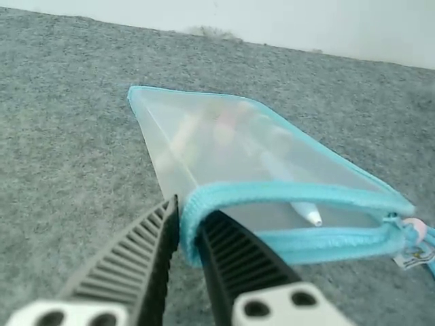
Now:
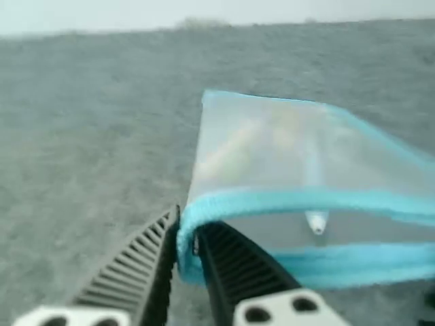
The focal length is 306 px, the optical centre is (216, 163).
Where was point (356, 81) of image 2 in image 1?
[354, 115]
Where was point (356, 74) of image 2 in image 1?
[355, 108]
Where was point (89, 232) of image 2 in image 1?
[76, 222]
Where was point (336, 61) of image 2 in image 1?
[337, 93]
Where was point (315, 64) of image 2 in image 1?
[317, 93]
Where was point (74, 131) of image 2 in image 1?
[74, 117]
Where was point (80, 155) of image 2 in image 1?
[77, 141]
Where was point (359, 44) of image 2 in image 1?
[360, 81]
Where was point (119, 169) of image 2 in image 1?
[116, 162]
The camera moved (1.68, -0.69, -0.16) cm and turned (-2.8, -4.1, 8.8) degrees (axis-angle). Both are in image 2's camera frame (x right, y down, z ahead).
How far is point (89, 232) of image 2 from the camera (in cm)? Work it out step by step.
In image 1: (76, 222)
Lens distortion: small
Without the rotation = (76, 222) rotated by (2.8, 4.1, -8.8) degrees = (112, 223)
Disparity in x = 112 - 89 = 23 px
Pixels from centre = 112 - 216 = -104 px
Depth = (focal length * move right - pixels from centre * move ahead) / disparity = (306 * 1.68 - (-104) * (-0.16)) / 23 = (514.08 - 16.64) / 23 = 497.44 / 23 = 21.6 cm
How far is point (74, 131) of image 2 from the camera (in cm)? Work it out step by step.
In image 1: (74, 117)
Lens distortion: small
Without the rotation = (74, 117) rotated by (2.8, 4.1, -8.8) degrees = (93, 123)
Disparity in x = 93 - 74 = 19 px
Pixels from centre = 93 - 216 = -123 px
Depth = (focal length * move right - pixels from centre * move ahead) / disparity = (306 * 1.68 - (-123) * (-0.16)) / 19 = (514.08 - 19.68) / 19 = 494.4 / 19 = 26.0 cm
